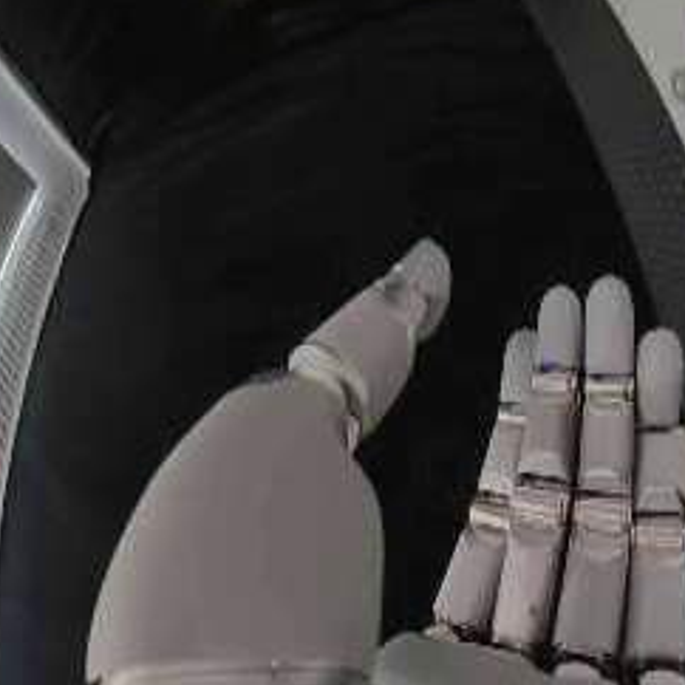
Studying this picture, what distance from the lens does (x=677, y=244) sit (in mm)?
214

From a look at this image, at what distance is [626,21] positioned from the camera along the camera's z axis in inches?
8.29

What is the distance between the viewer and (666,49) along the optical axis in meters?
0.170

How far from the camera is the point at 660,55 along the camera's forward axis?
7.04 inches

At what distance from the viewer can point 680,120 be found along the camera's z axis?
17.5 cm

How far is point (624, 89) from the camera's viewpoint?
0.256 m
